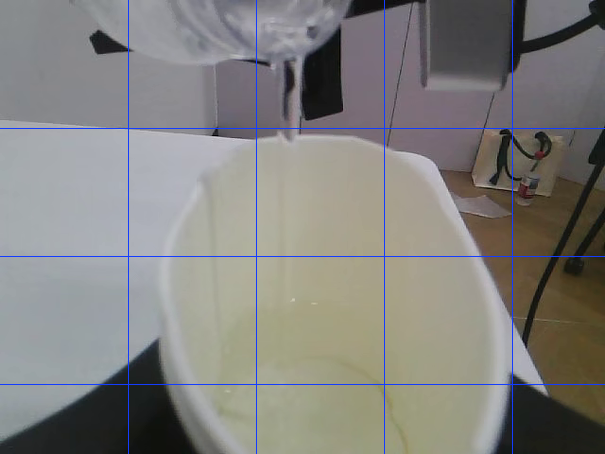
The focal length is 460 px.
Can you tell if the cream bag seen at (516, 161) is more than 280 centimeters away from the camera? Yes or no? no
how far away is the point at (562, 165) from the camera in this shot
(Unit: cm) 214 centimeters
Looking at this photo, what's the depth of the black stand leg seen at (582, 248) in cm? 152 centimeters
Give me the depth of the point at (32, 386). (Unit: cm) 22 centimeters
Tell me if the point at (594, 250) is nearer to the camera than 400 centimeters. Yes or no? yes
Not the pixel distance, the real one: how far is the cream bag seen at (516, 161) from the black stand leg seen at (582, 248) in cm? 61 centimeters
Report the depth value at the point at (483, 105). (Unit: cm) 197 centimeters
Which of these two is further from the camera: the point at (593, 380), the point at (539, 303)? the point at (539, 303)
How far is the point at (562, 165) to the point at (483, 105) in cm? 51 centimeters
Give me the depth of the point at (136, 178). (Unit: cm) 40 centimeters
